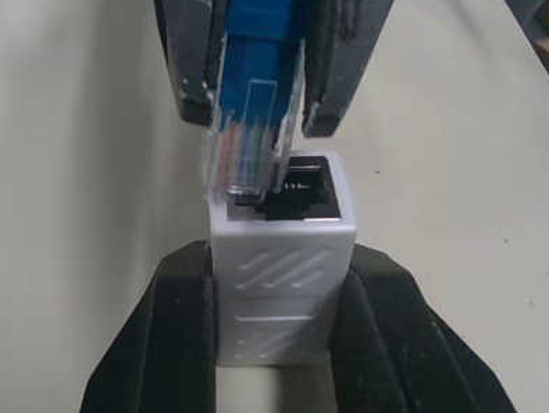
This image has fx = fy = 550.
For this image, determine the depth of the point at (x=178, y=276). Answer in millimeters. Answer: It's about 79 millimeters away.
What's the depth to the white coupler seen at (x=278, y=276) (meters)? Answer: Around 0.08 meters.
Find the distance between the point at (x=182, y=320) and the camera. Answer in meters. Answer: 0.07 meters or so.
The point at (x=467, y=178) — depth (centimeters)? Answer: Roughly 14 centimeters from the viewpoint.
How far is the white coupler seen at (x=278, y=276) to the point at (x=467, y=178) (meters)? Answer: I get 0.08 meters.
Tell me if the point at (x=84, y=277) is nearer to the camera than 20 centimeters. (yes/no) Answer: Yes
